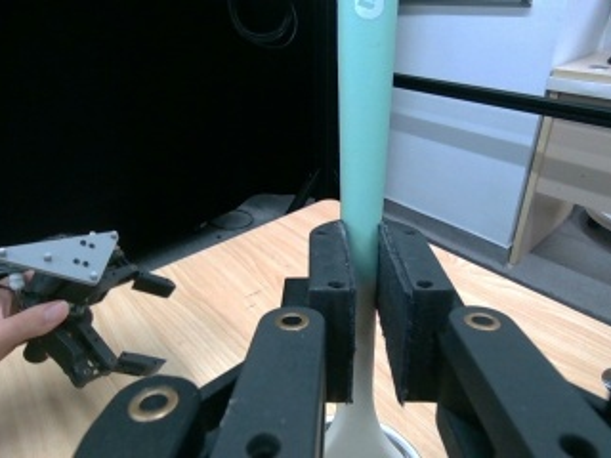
point (411, 142) depth value	1.8 m
point (188, 243) depth value	1.7 m
point (401, 434) depth value	0.4 m
point (317, 138) depth value	1.7 m
point (281, 86) depth value	1.7 m
point (331, 157) depth value	1.7 m
